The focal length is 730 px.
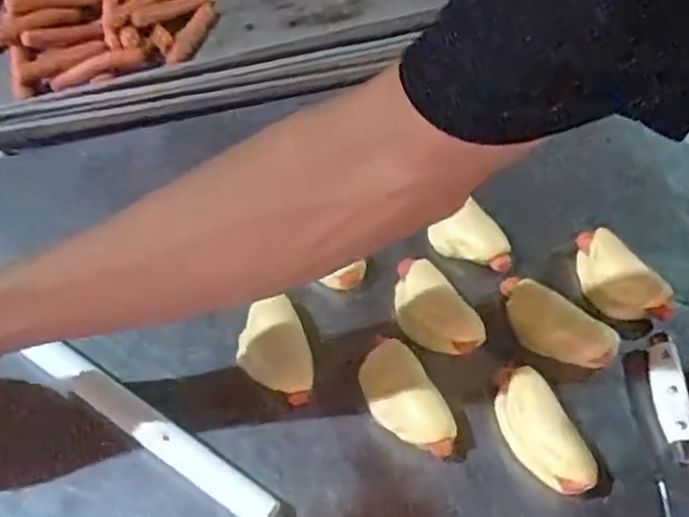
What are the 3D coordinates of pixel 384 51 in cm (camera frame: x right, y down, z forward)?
(3.9, -20.1, 71.3)

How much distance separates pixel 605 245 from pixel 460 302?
0.131m

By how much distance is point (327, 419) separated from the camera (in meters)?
0.497

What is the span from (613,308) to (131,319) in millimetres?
354

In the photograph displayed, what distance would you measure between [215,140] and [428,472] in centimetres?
37.4

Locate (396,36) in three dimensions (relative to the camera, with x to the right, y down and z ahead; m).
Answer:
(0.050, -0.215, 0.709)

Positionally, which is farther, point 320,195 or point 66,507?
point 66,507

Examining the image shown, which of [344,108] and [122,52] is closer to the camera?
[344,108]

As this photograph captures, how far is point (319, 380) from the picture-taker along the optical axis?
19.68 inches

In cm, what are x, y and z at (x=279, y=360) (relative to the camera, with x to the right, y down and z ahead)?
(-4.5, 7.1, 50.7)

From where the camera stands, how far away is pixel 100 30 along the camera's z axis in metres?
0.702

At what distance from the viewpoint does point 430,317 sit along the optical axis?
0.524 m

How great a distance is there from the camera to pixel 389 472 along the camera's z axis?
1.565 ft

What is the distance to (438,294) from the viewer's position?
0.530m

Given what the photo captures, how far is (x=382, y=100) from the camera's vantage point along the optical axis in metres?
0.354

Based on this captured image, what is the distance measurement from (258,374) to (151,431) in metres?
0.082

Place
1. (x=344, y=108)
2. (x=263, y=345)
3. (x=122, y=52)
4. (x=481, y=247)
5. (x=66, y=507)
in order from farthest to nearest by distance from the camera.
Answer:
(x=122, y=52), (x=481, y=247), (x=263, y=345), (x=66, y=507), (x=344, y=108)

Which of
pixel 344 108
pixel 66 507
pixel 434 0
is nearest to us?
pixel 344 108

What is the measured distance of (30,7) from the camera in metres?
0.700

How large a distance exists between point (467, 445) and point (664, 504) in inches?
4.92

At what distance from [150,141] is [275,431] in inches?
12.60

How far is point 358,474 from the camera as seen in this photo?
474mm
